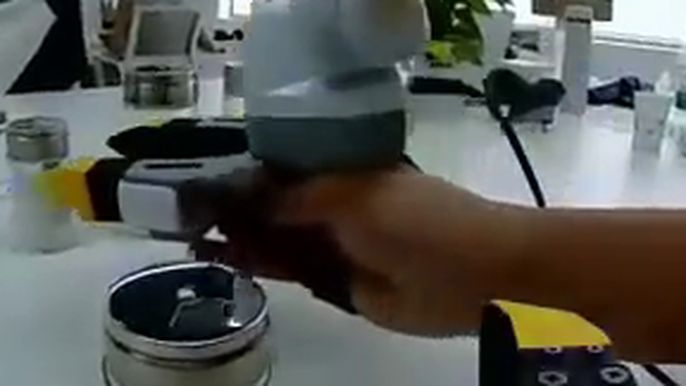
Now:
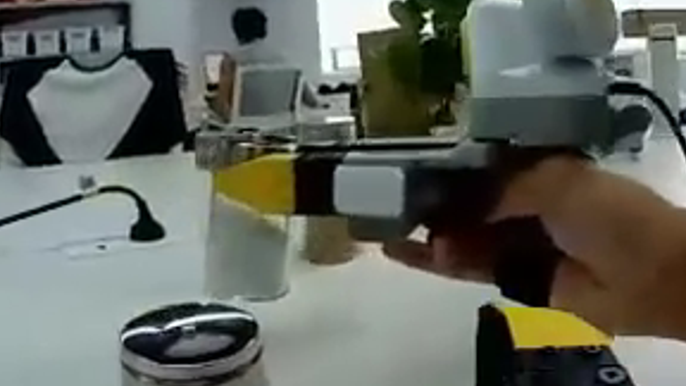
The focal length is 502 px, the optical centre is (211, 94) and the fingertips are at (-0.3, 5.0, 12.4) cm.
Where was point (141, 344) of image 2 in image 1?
[134, 317]
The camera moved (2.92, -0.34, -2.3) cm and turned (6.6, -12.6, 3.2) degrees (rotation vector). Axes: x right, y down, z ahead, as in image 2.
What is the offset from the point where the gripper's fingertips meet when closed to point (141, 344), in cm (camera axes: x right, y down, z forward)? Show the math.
In image 1: (134, 317)
Lens distortion: noticeable, but triangulation still works here
With the camera's turn undone = (134, 317) rotated by (-6.6, 12.6, -3.2) degrees = (259, 390)
Parallax in x = 259 - 141 = 118 px
Pixels from centre = 259 - 211 = 48 px
Depth = (focal length · move right - pixels from centre · move ahead) / parallax = (502 · 2.92 - 48 · (-2.3)) / 118 = (1465.84 - (-110.4)) / 118 = 1576.24 / 118 = 13.4 cm
Right of the camera ≈ -2.0 cm
Down from the camera ≈ 7.4 cm
Offset = (right, down, depth) - fingertips = (-2.0, 7.4, 13.4) - (-0.3, 5.0, 12.4) = (-1.7, 2.4, 1.0) cm
Would closing now pinch that exact spot? no
